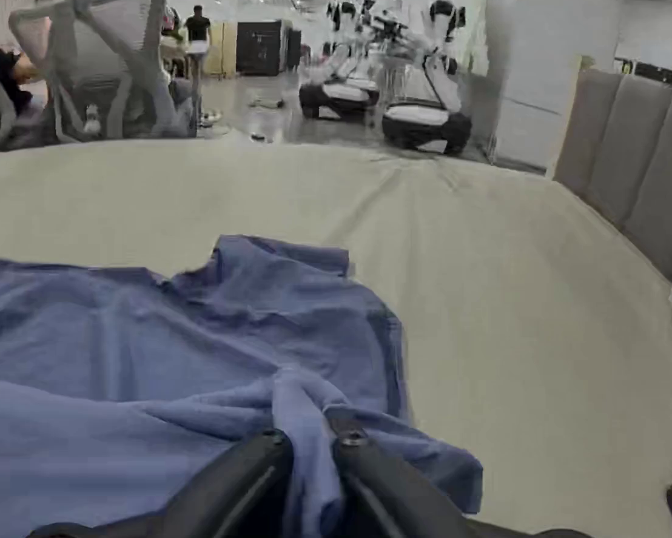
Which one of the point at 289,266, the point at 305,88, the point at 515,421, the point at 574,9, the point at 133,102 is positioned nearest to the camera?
the point at 515,421

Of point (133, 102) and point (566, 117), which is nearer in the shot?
point (566, 117)

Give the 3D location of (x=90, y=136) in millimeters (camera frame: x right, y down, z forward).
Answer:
(-754, -410, 835)

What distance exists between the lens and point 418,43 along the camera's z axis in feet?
6.970

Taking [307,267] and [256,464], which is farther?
[307,267]

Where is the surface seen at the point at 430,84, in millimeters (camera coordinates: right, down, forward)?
(754, -1447, 2405)

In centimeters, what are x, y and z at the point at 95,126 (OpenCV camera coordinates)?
(-73.1, -43.6, 82.7)

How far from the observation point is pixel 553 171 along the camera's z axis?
799mm

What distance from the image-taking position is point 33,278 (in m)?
0.281

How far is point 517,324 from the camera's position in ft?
1.059

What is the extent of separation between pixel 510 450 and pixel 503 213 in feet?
1.474

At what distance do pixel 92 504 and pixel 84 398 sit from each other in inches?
3.48

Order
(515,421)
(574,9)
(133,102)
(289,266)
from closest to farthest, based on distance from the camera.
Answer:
1. (515,421)
2. (289,266)
3. (133,102)
4. (574,9)

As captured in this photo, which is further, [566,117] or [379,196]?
[566,117]

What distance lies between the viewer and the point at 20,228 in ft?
1.236

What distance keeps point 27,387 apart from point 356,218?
0.426 m

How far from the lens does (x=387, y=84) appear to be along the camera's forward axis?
3.170 metres

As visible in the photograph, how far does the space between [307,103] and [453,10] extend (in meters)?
1.655

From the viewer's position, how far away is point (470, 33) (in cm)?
254.0

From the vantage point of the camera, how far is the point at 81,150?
0.688m

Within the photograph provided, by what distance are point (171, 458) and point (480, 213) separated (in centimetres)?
54.7

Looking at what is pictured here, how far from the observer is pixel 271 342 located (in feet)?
0.870

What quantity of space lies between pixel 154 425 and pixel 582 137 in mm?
960
